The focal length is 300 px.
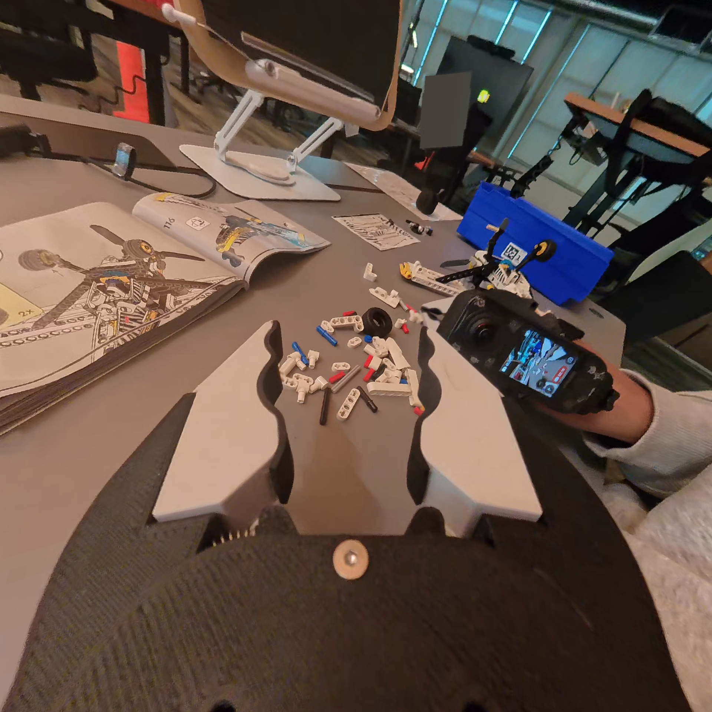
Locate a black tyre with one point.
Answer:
(376, 320)

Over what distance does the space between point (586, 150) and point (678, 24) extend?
4.926 m

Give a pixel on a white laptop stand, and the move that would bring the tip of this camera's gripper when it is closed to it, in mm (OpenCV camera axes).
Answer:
(262, 173), offset (-148, -274, 320)

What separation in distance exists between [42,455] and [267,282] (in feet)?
0.667

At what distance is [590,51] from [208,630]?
798.8cm

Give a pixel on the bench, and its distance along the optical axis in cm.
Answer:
(96, 443), 14.8 cm

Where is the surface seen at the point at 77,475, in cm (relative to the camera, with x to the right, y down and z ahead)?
(-12.7, 5.5, 13.7)

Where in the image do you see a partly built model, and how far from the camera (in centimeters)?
(489, 269), 41.9 centimeters

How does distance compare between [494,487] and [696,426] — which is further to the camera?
[696,426]

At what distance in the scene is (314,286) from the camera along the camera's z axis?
1.046 feet

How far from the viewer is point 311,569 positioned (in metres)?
0.049

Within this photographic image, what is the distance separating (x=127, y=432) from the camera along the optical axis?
156 mm

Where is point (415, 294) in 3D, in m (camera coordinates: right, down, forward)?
(0.078, -0.081, 0.393)

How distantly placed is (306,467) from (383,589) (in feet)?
0.457

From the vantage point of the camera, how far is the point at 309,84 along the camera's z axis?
349 mm

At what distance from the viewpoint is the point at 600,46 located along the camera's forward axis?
4.816 m

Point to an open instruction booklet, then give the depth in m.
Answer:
(115, 277), 0.205 m

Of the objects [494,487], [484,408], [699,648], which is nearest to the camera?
[494,487]

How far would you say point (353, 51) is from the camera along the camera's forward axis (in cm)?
39.1

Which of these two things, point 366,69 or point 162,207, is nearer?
point 162,207

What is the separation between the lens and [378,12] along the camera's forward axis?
39.9 centimetres

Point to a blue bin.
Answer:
[539, 239]

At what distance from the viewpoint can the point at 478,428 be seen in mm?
80
